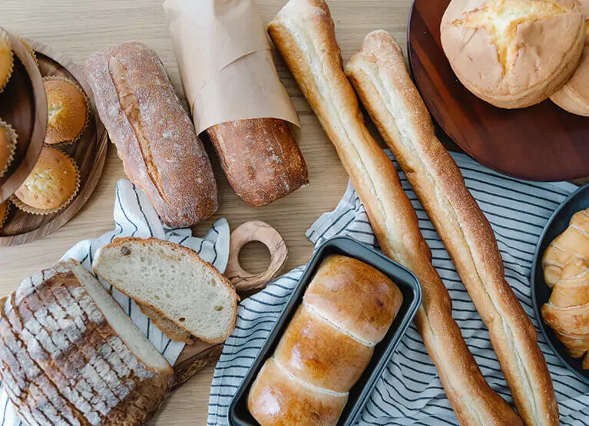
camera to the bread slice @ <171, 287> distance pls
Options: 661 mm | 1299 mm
661 mm

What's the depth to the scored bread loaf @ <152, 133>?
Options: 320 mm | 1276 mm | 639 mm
639 mm

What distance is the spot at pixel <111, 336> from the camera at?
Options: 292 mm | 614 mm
614 mm

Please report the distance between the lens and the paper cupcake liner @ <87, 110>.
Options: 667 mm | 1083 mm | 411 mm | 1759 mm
667 mm

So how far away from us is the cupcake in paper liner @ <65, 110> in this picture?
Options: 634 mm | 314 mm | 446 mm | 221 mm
634 mm

